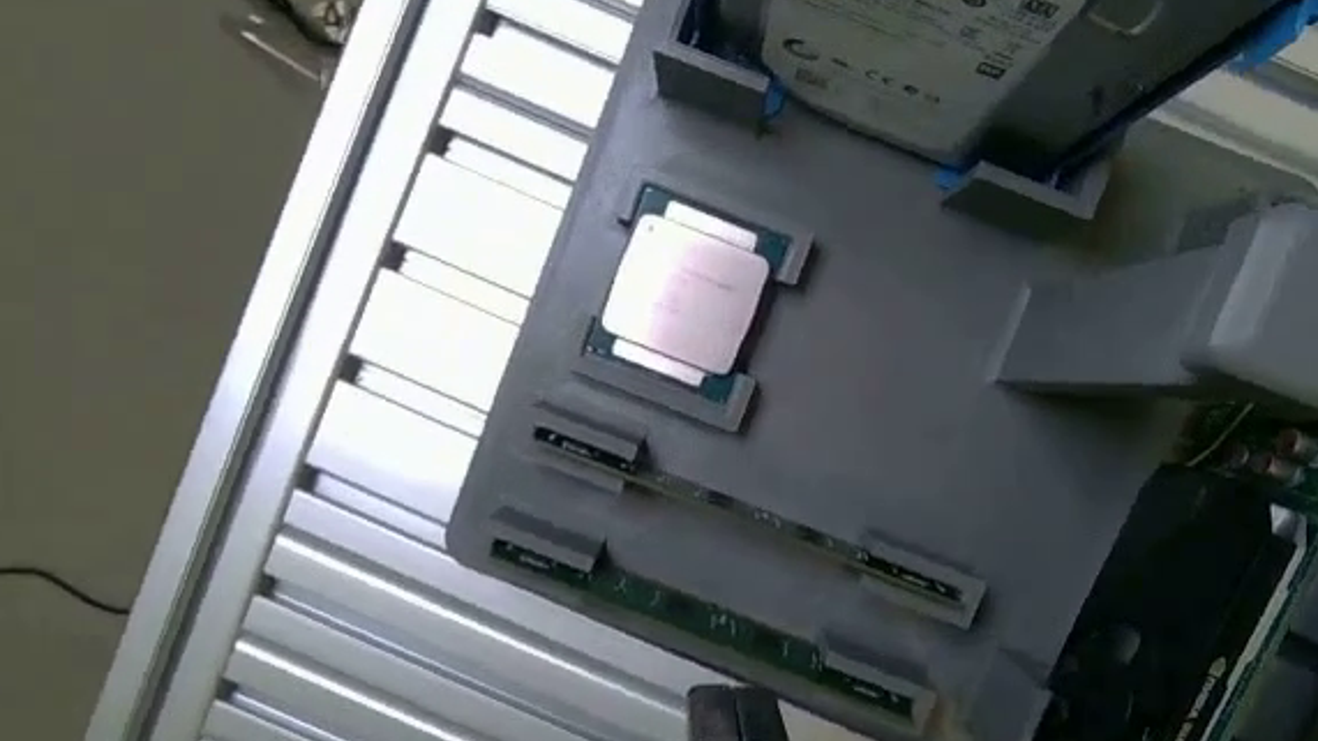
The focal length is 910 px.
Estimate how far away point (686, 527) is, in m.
0.292
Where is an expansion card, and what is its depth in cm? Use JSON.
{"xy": [1182, 592], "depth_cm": 22.8}
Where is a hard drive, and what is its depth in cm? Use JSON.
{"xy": [917, 3], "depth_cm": 19.0}
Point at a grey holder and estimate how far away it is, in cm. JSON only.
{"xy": [892, 393], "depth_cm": 28.4}
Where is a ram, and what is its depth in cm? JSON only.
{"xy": [709, 619], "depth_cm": 28.1}
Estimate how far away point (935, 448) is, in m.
0.285
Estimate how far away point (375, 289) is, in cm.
29.7
